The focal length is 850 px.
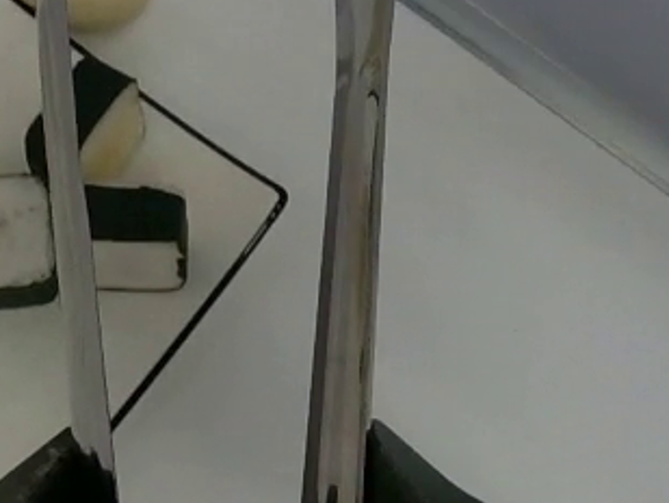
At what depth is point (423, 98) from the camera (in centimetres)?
39.2

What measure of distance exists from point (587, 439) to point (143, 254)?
0.644ft

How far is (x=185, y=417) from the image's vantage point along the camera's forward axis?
0.992ft

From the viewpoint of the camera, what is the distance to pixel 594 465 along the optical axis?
34.9 cm

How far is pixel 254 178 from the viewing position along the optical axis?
348mm

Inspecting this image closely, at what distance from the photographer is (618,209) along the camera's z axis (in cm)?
40.3

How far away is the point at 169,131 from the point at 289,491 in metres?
0.15

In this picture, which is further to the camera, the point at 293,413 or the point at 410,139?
the point at 410,139

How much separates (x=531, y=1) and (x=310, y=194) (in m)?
0.18

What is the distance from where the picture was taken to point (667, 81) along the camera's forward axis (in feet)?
1.50

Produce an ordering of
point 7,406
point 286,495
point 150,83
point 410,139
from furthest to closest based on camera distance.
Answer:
point 410,139 → point 150,83 → point 286,495 → point 7,406

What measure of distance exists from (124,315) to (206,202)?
0.189 feet

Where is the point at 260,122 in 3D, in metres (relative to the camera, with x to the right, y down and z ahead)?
(-0.032, -0.053, 0.361)

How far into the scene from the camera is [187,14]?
1.215ft

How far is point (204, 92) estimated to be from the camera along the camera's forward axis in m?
0.36

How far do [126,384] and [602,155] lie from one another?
0.25 meters

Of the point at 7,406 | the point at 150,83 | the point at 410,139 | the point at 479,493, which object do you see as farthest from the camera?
the point at 410,139

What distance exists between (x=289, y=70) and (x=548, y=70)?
138 mm

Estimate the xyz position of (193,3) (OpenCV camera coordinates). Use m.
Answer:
(-0.062, -0.107, 0.373)

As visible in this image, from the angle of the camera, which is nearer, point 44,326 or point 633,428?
point 44,326

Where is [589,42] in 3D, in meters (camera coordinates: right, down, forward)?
(0.128, -0.105, 0.462)

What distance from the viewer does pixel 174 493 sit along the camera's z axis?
291mm

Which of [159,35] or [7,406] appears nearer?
[7,406]
